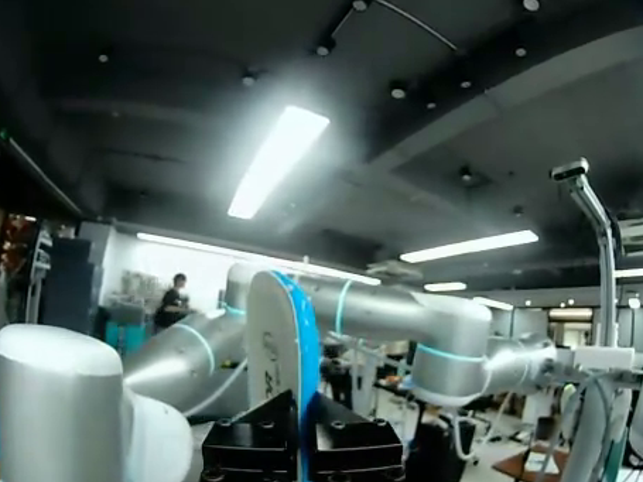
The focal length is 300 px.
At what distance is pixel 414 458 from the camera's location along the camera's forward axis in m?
1.780

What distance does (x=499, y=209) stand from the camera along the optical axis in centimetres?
421.8

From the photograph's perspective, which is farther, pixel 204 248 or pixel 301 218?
pixel 204 248

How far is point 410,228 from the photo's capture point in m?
5.119

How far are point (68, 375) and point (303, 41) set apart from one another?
2426mm

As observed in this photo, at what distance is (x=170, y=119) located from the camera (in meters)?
2.473

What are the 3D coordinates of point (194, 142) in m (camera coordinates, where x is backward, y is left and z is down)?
(-3.381, 1.548, -1.293)

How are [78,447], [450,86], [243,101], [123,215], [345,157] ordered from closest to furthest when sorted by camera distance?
1. [78,447]
2. [450,86]
3. [243,101]
4. [345,157]
5. [123,215]

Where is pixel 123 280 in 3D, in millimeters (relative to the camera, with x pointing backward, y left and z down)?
(-4839, 3804, 634)

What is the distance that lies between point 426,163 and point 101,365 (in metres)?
3.798

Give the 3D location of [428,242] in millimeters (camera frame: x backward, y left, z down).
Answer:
(-5568, -2081, -20)

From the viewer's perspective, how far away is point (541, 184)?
3190mm

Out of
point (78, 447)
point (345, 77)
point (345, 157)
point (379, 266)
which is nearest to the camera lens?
point (78, 447)

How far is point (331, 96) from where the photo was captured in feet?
8.258

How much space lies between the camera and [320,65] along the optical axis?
2.166 metres

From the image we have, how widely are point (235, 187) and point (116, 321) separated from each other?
3.268 m

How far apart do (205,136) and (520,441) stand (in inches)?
211.22

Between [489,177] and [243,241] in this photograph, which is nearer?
[489,177]

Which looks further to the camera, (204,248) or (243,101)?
(204,248)

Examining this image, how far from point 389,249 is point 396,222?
1.463m

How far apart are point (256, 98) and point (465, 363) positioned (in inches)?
109.13

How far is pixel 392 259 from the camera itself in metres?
6.447

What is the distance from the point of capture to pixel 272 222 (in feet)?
18.044
